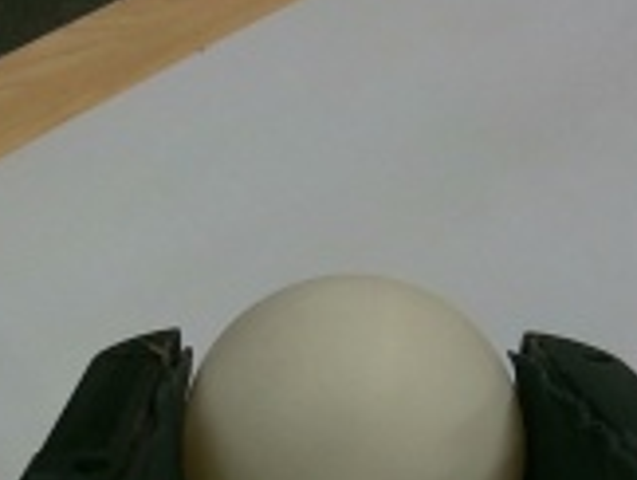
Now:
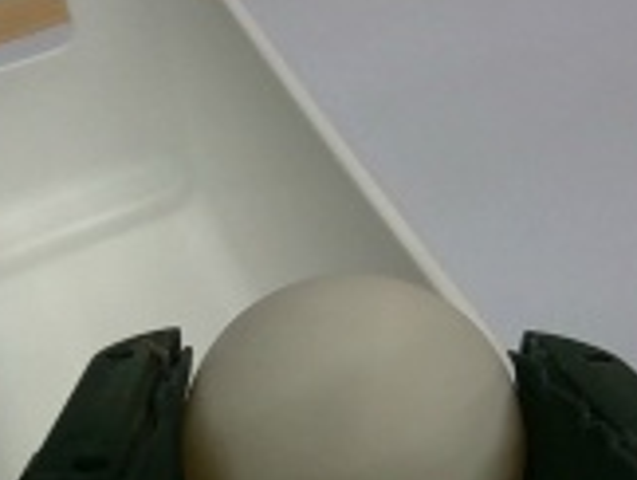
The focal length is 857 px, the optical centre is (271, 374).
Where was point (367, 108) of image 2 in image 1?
[57, 345]
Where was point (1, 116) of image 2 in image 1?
out of view
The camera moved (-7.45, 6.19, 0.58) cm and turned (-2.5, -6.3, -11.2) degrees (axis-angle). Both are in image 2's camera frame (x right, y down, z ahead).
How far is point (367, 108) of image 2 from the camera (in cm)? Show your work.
Same point in image 1: (57, 345)
Lens distortion: small
Corrected for the turn = (57, 345) rotated by (2.5, 6.3, 11.2) degrees = (167, 277)
Parallax in x = 167 − 367 = -200 px
Pixels from centre = 167 − 271 = -104 px
Depth = (focal length × move right − pixels from centre × move ahead) ÷ parallax = (857 × (-7.45) − (-104) × 0.58) ÷ (-200) = (-6384.65 − (-60.32)) ÷ (-200) = -6324.33 ÷ (-200) = 31.6 cm
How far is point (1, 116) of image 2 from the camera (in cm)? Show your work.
Same point in image 1: out of view, so can't triangulate
Estimated depth ≈ 26.1 cm
